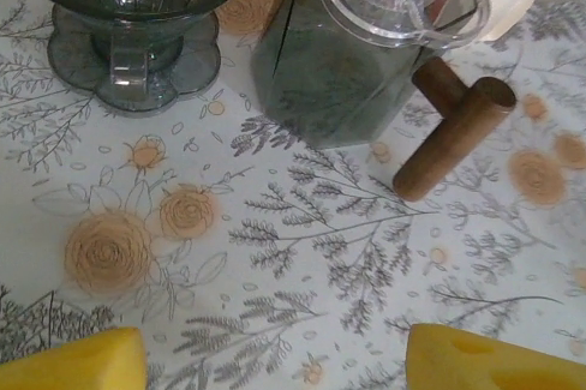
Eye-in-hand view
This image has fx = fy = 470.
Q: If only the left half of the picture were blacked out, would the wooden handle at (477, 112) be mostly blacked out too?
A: no
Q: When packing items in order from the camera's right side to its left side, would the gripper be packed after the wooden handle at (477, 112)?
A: yes
